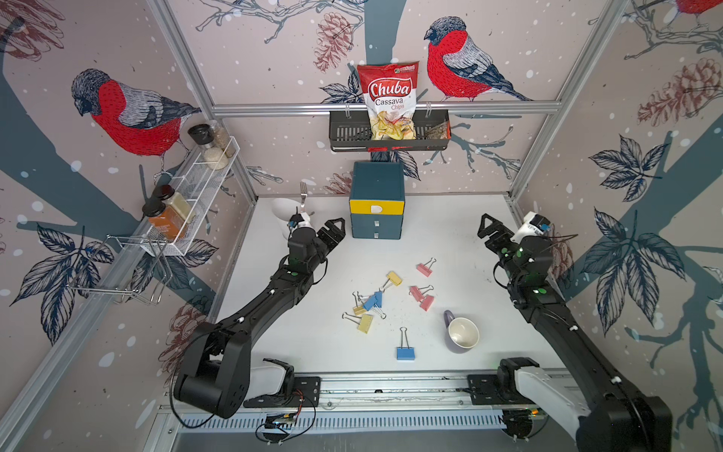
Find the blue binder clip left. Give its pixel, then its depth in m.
(372, 300), 0.905 m
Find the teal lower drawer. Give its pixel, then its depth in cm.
(365, 225), 98.5 cm
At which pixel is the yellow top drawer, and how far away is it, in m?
(355, 206), 0.932 m
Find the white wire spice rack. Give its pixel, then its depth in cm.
(200, 182), 83.9 cm
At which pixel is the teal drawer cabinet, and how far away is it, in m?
(377, 203), 0.940 m
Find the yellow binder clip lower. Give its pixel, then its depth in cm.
(365, 322), 85.9 cm
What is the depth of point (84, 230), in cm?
56.1
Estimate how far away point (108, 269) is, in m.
0.593
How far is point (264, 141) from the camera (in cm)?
108.3
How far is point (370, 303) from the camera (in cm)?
89.7
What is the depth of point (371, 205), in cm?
91.9
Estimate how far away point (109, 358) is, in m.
0.608
